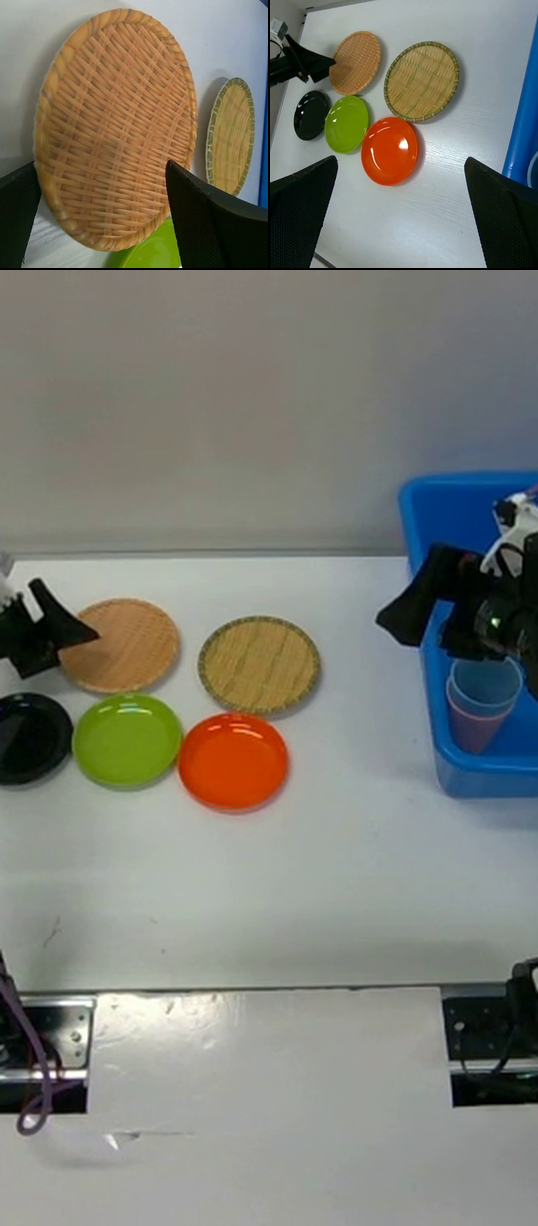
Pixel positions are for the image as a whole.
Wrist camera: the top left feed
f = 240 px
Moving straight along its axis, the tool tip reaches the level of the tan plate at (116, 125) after 0.037 m.
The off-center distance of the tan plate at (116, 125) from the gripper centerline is 0.008 m right.
